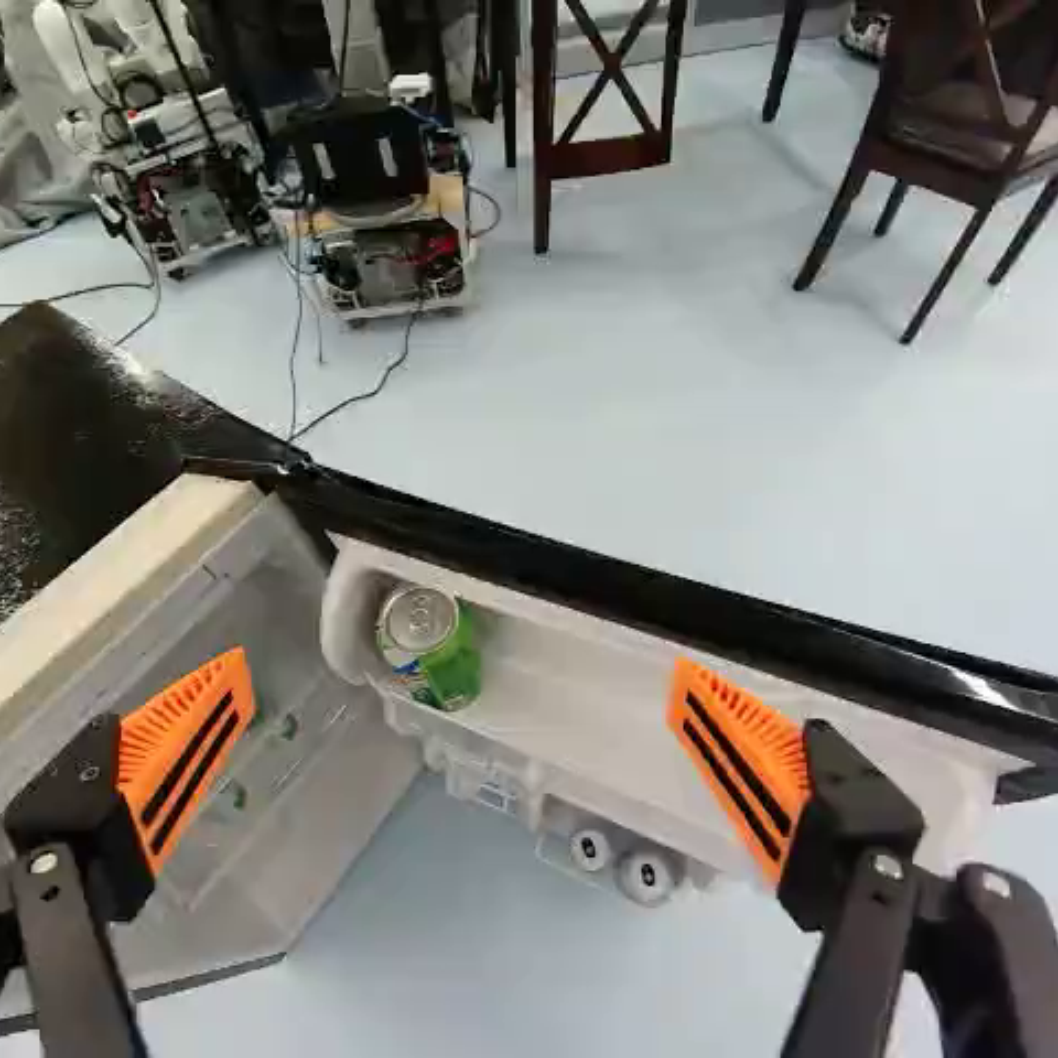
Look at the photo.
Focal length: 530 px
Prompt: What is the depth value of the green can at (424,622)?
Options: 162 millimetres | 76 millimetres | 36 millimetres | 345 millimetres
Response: 345 millimetres

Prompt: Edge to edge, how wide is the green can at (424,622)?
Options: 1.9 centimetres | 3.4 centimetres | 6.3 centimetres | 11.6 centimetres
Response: 6.3 centimetres

